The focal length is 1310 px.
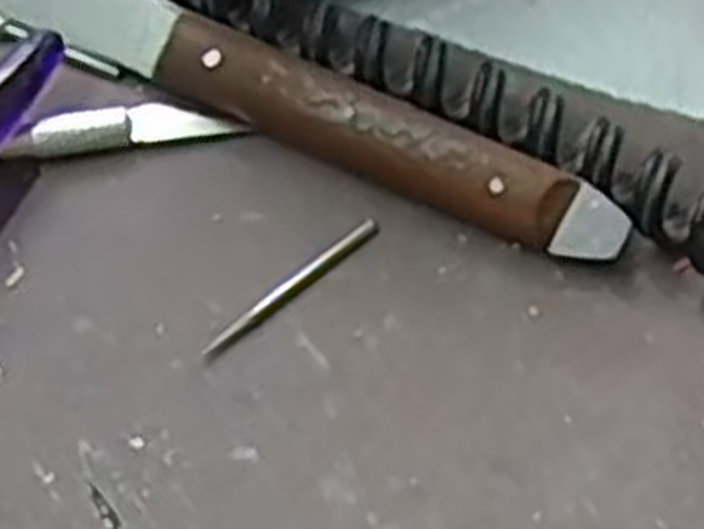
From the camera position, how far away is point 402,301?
0.25 meters

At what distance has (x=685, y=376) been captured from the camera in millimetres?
237

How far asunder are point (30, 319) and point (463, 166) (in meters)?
0.09

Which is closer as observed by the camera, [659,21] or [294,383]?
[294,383]

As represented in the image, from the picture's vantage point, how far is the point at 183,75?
0.27 metres

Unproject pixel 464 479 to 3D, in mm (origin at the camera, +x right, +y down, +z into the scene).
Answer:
(20, 38, 228)

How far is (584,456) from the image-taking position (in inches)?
9.02

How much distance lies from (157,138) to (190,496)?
0.264 feet

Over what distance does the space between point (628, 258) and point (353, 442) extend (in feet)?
0.21

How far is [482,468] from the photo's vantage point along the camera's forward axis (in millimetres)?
229

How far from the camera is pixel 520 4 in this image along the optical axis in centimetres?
29.5

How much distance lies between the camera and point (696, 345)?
24.0 centimetres

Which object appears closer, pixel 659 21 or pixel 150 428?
pixel 150 428

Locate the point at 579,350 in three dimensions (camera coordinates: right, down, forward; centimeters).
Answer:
(4.2, 1.6, 24.1)

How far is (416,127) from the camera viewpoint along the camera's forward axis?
0.25m

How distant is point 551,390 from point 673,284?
0.03 metres

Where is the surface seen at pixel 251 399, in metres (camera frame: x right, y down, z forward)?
(-0.018, 0.025, 0.239)

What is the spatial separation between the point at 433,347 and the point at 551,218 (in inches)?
1.28

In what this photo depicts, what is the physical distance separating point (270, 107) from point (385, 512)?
86 mm

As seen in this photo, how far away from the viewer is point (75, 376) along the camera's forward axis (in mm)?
243
